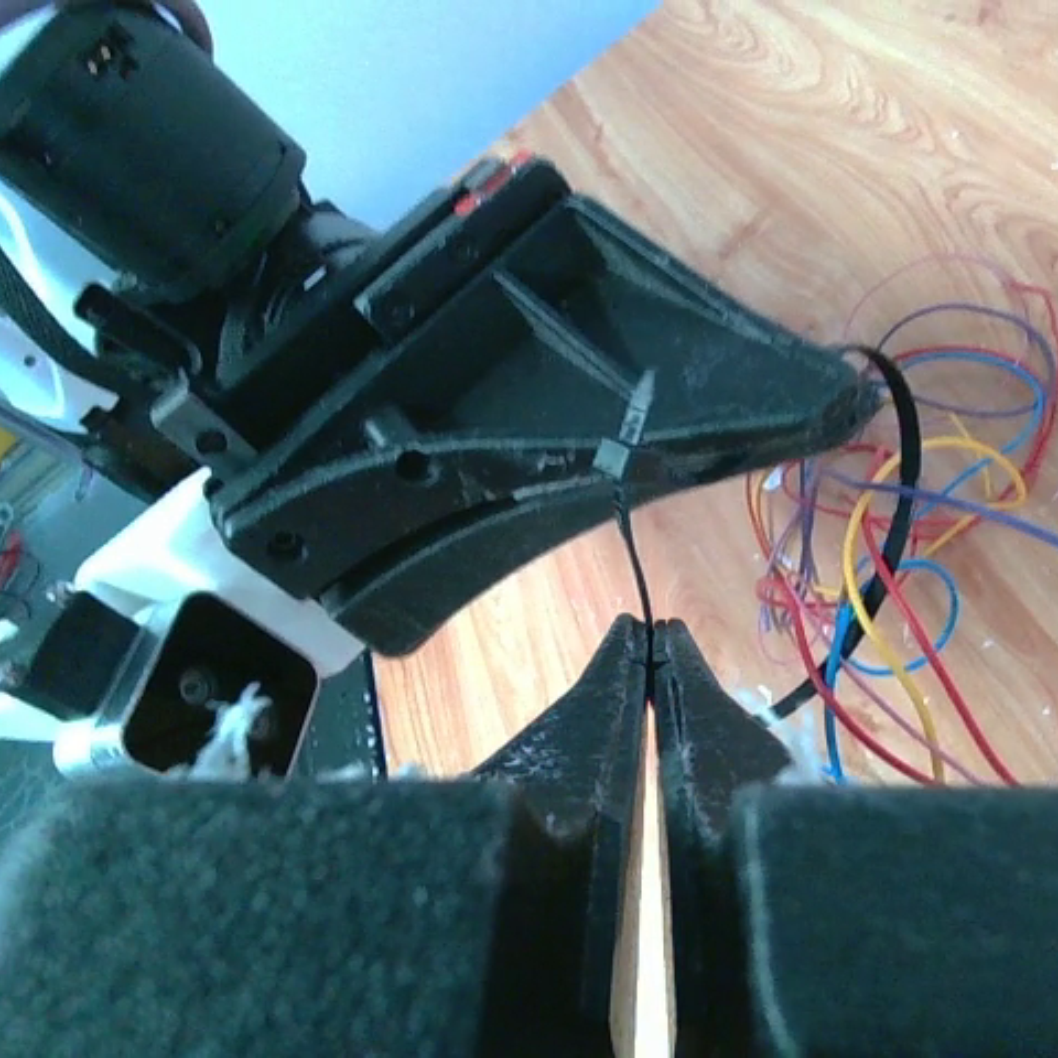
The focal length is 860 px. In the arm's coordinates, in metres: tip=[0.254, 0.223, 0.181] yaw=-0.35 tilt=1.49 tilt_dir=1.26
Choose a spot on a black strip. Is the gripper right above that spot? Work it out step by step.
Black strip: at (803, 693)
Spot straight below the gripper: (892, 857)
Offset right in the image ≈ -0.025 m
Offset up in the image ≈ 0.061 m
Image right, in the arm's axes = (cos(yaw), sin(yaw)) = (cos(-0.35), sin(-0.35)) = (0.939, -0.343)
Image up, in the arm's axes = (-sin(yaw), cos(yaw)) = (0.343, 0.939)
Move = offset right * image right + offset up * image up = -0.025 * (0.939, -0.343) + 0.061 * (0.343, 0.939) = (-0.003, 0.066) m
New position = tip + move = (0.254, 0.223) + (-0.003, 0.066) = (0.251, 0.289) m
Length of the move = sqrt((-0.003)^2 + 0.066^2) = 0.066 m
Lined up (within 0.02 m)? 0.066 >= 0.02, so no
